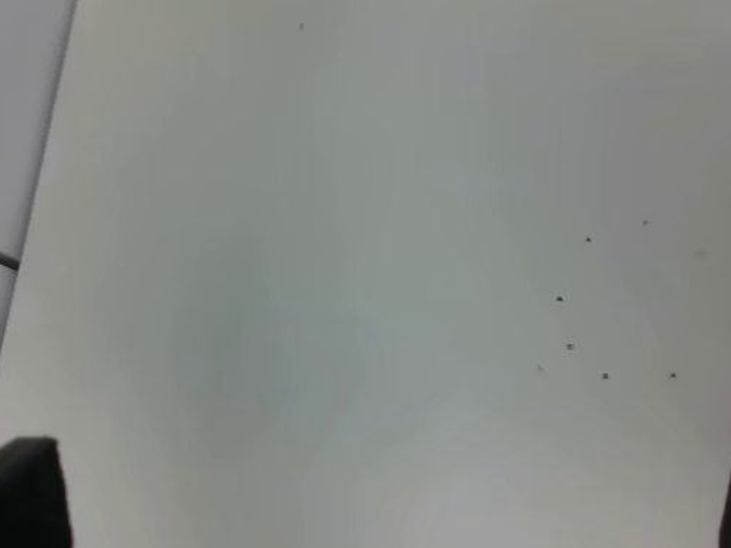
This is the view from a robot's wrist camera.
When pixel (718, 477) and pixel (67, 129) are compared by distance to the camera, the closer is pixel (718, 477).
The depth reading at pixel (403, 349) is 44.7 centimetres.
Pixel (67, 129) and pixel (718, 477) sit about 40.0 centimetres from each other.
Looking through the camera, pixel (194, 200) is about 49.4 centimetres away.
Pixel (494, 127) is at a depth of 47.5 centimetres.
